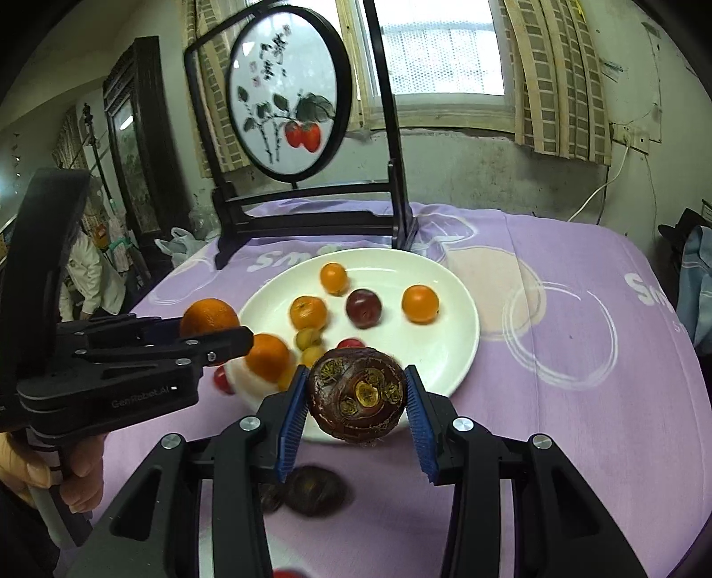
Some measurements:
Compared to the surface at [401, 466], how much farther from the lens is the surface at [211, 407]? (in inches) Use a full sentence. Relative to the surface at [401, 466], the surface at [211, 407] is further back by 2.5 inches.
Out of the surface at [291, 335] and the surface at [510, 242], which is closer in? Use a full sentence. From the camera's viewpoint, the closer of the surface at [291, 335] and the surface at [510, 242] is the surface at [291, 335].
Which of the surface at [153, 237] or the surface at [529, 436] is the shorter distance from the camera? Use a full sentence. Of the surface at [153, 237] and the surface at [529, 436], the one in front from the camera's view is the surface at [529, 436].
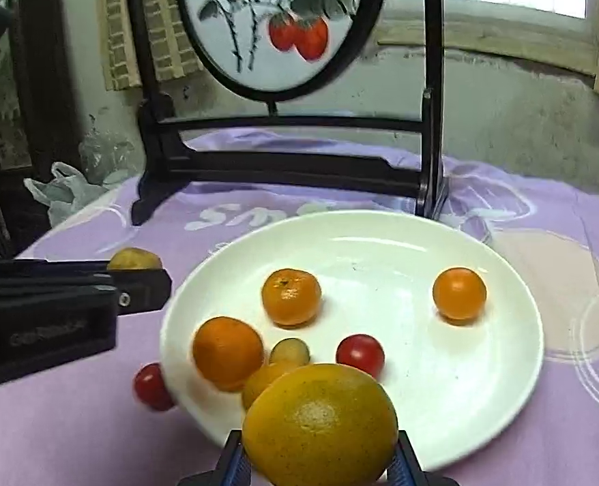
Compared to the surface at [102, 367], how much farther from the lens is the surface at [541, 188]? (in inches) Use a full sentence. Relative to the surface at [102, 367], the surface at [541, 188] is further back by 6.1 inches.
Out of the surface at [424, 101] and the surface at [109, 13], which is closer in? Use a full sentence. From the camera's viewpoint, the closer of the surface at [424, 101] and the surface at [109, 13] is the surface at [424, 101].
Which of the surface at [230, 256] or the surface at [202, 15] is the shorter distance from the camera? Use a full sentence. Of the surface at [230, 256] and the surface at [202, 15], the one in front from the camera's view is the surface at [230, 256].
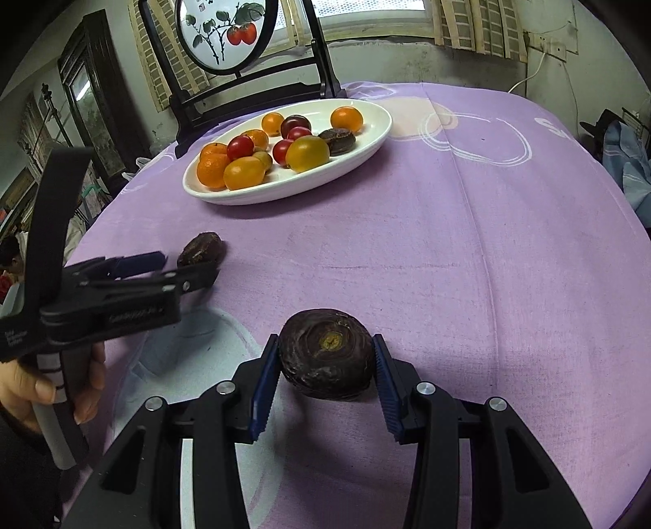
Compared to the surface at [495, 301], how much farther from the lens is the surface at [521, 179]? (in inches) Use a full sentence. Relative to the surface at [495, 301], the surface at [521, 179] is further back by 1.9 inches.
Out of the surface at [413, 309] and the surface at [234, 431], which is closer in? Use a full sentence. From the camera's viewpoint, the closer of the surface at [413, 309] and the surface at [234, 431] is the surface at [234, 431].
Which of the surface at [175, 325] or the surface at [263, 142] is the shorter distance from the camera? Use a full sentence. Of the surface at [175, 325] and the surface at [263, 142], the one in front from the camera's view is the surface at [175, 325].
